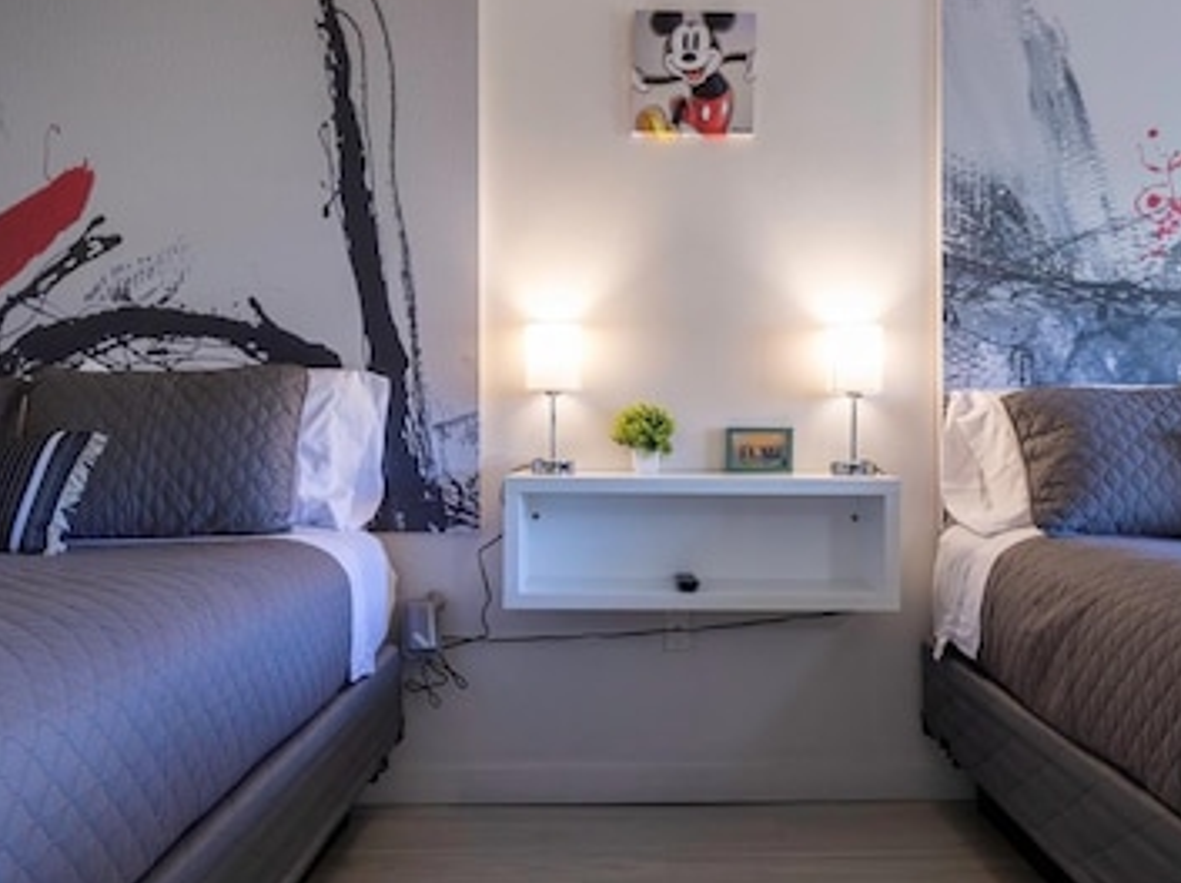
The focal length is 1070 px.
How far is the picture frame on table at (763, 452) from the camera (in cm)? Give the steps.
Opposite edges: (724, 449), (793, 449)
True span ≈ 17.9 cm
Apparent span = 793 − 724 = 69 px
Depth = focal length × true span ÷ apparent span = 1070 × 17.9 ÷ 69 = 277.6 cm
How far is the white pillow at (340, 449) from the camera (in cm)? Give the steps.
Opposite edges: (346, 368), (335, 530)
True span ≈ 38.8 cm
Apparent span = √((346 − 335)² + (530 − 368)²) = 162 px
Depth = focal length × true span ÷ apparent span = 1070 × 38.8 ÷ 162 = 256.3 cm
